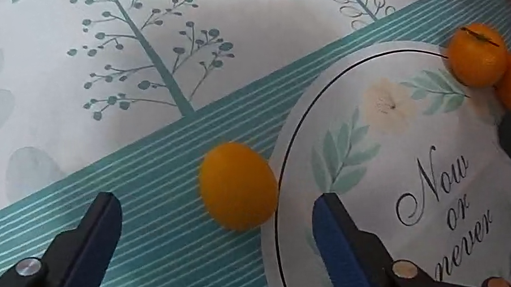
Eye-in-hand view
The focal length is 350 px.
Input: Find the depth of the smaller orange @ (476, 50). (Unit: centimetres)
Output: 15.3 centimetres
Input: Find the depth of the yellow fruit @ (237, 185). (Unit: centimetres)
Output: 13.2 centimetres
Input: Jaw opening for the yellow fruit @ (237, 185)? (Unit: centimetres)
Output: 3.0 centimetres
